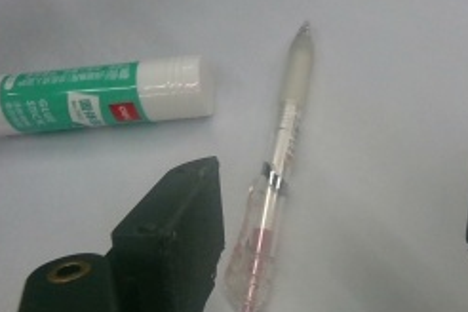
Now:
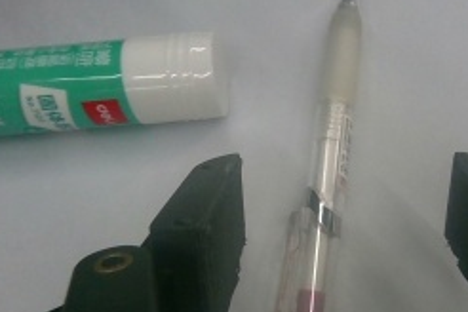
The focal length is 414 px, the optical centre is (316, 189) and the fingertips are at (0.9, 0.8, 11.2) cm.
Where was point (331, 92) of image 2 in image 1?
[287, 96]
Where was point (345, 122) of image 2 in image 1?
[294, 117]
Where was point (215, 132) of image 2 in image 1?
[204, 126]
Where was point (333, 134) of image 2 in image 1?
[285, 125]
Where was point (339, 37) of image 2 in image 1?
[295, 56]
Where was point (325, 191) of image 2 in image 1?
[276, 163]
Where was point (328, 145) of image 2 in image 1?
[281, 133]
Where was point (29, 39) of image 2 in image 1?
[71, 62]
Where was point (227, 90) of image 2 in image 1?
[213, 97]
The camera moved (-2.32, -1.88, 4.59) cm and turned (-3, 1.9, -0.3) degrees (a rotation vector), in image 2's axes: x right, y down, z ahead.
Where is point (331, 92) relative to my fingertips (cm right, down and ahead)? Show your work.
Match in image 1: (287, 96)
Lens distortion: small
With the camera's turn undone = (287, 96) rotated by (3, -1.9, 0.3) degrees = (273, 72)
Parallax in x = 273 - 331 = -58 px
Pixels from centre = 273 - 316 = -43 px
Depth = (focal length * move right - pixels from centre * move ahead) / parallax = (414 * (-2.32) - (-43) * 4.59) / (-58) = (-960.48 - (-197.37)) / (-58) = -763.11 / (-58) = 13.2 cm
Right of the camera = (x - centre x) * depth / focal length = (331 - 316) * 13.2 / 414 = 0.5 cm
Down from the camera = (y - centre y) * depth / focal length = (92 - 189) * 13.2 / 414 = -3.1 cm
From the fingertips = (right, down, depth) - fingertips = (0.5, -3.1, 13.2) - (0.9, 0.8, 11.2) = (-0.4, -3.9, 2.0) cm
Would the fingertips close on that exact spot? no
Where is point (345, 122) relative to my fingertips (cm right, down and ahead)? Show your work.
Match in image 1: (294, 117)
Lens distortion: small
With the camera's turn undone = (294, 117) rotated by (3, -1.9, 0.3) degrees = (280, 94)
Parallax in x = 280 - 345 = -65 px
Pixels from centre = 280 - 316 = -36 px
Depth = (focal length * move right - pixels from centre * move ahead) / parallax = (414 * (-2.32) - (-36) * 4.59) / (-65) = (-960.48 - (-165.24)) / (-65) = -795.24 / (-65) = 12.2 cm
Right of the camera = (x - centre x) * depth / focal length = (345 - 316) * 12.2 / 414 = 0.9 cm
Down from the camera = (y - centre y) * depth / focal length = (122 - 189) * 12.2 / 414 = -2.0 cm
From the fingertips = (right, down, depth) - fingertips = (0.9, -2.0, 12.2) - (0.9, 0.8, 11.2) = (0.0, -2.8, 1.0) cm
Would the fingertips close on that exact spot? no
